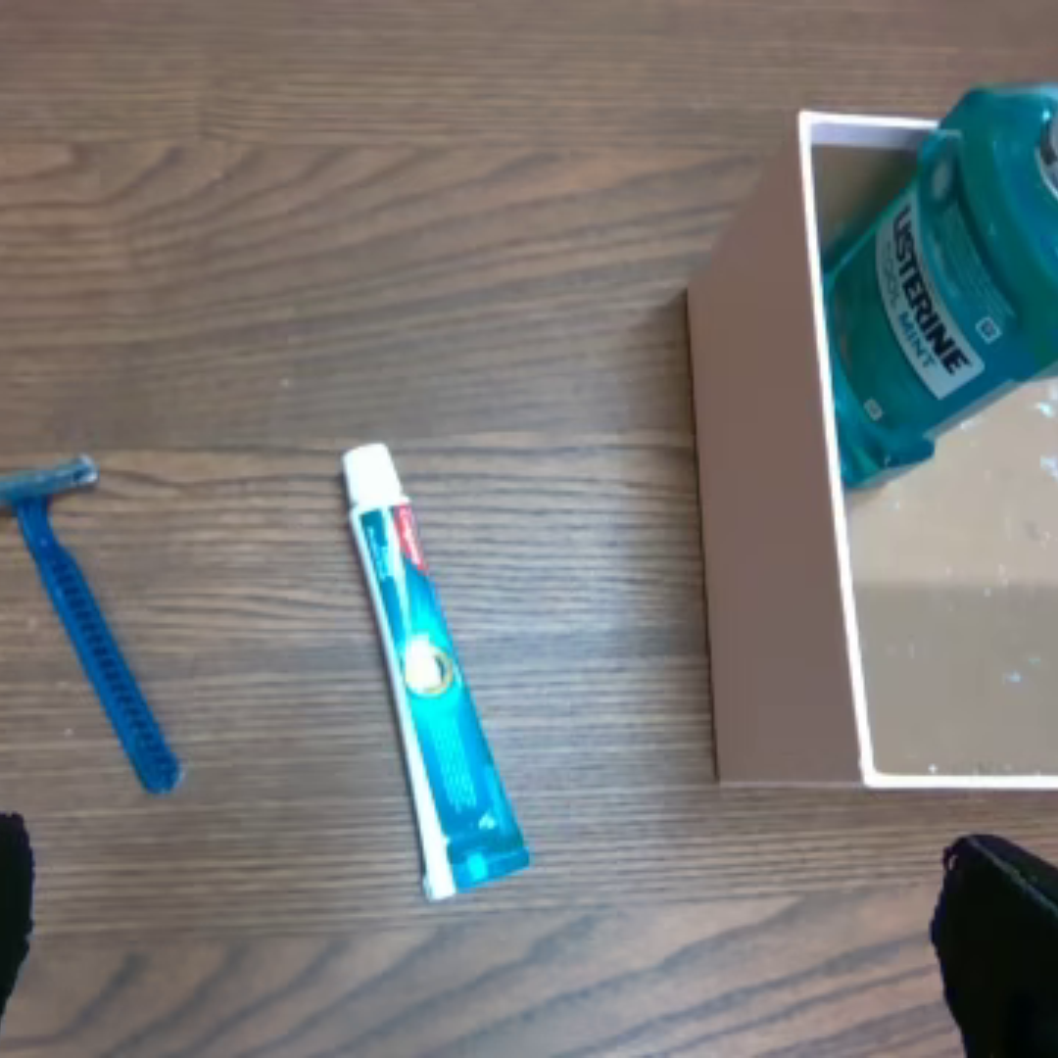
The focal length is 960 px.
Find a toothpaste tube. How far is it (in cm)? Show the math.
Location: (465, 821)
Opposite edges: (393, 464), (478, 881)
Size in the image = √((478 − 393)² + (881 − 464)²) = 426 px
Real size ≈ 13.5 cm
Depth = focal length × real size ÷ size in the image = 960 × 13.5 ÷ 426 = 30.4 cm
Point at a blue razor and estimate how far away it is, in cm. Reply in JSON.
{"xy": [22, 489], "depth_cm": 30.4}
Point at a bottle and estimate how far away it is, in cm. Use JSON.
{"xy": [988, 289], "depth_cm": 24.2}
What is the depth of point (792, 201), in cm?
26.7
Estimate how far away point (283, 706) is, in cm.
30.9
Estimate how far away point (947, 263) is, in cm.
25.3
